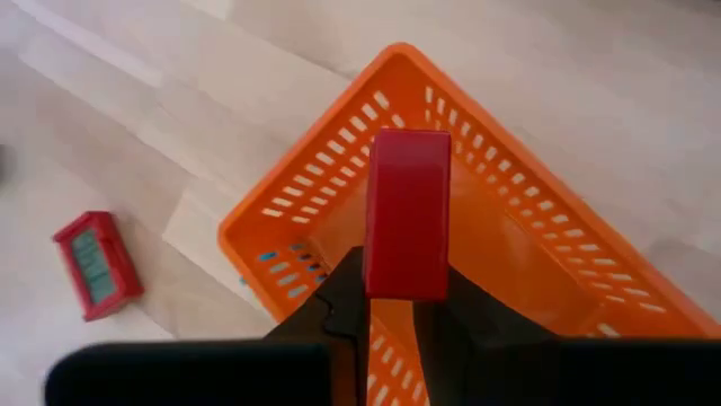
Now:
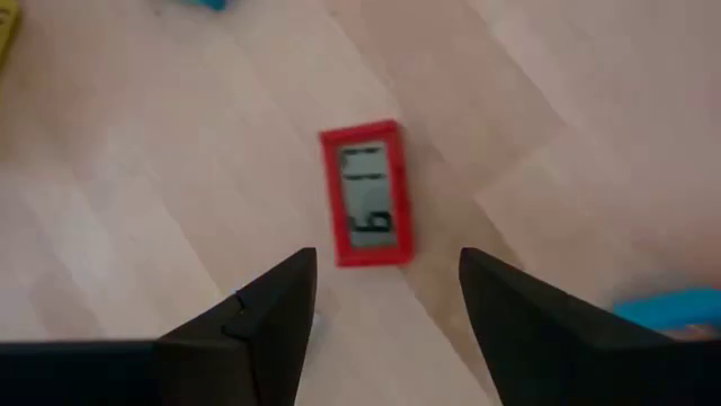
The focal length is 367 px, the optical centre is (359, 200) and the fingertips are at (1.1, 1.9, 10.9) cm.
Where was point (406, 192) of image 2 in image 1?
[124, 252]
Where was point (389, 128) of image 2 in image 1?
[89, 217]
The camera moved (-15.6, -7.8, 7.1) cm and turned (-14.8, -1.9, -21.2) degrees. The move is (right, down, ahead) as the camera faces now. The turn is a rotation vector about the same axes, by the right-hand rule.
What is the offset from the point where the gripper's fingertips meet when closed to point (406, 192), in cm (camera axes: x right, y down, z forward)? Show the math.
Match in image 1: (124, 252)
Lens distortion: small
Without the rotation = (124, 252) rotated by (14.8, 1.9, 21.2) degrees = (149, 72)
Parallax in x = 149 - 406 = -257 px
Pixels from centre = 149 - 359 = -210 px
Depth = (focal length × move right - pixels from centre × move ahead) / parallax = (367 × (-15.6) - (-210) × 7.1) / (-257) = (-5725.2 - (-1491)) / (-257) = -4234.2 / (-257) = 16.5 cm
Right of the camera = (x - centre x) × depth / focal length = (406 - 359) × 16.5 / 367 = 2.1 cm
Down from the camera = (y - centre y) × depth / focal length = (192 - 200) × 16.5 / 367 = -0.4 cm
Offset = (right, down, depth) - fingertips = (2.1, -0.4, 16.5) - (1.1, 1.9, 10.9) = (1.0, -2.3, 5.6) cm
Between the fingers? no
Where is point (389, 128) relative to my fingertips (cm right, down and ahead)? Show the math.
Match in image 1: (89, 217)
Lens distortion: small
Without the rotation = (89, 217) rotated by (14.8, 1.9, 21.2) degrees = (123, 22)
Parallax in x = 123 - 389 = -266 px
Pixels from centre = 123 - 359 = -236 px
Depth = (focal length × move right - pixels from centre × move ahead) / parallax = (367 × (-15.6) - (-236) × 7.1) / (-266) = (-5725.2 - (-1675.6)) / (-266) = -4049.6 / (-266) = 15.2 cm
Right of the camera = (x - centre x) × depth / focal length = (389 - 359) × 15.2 / 367 = 1.2 cm
Down from the camera = (y - centre y) × depth / focal length = (128 - 200) × 15.2 / 367 = -3.0 cm
Offset = (right, down, depth) - fingertips = (1.2, -3.0, 15.2) - (1.1, 1.9, 10.9) = (0.1, -4.9, 4.3) cm
Between the fingers? no
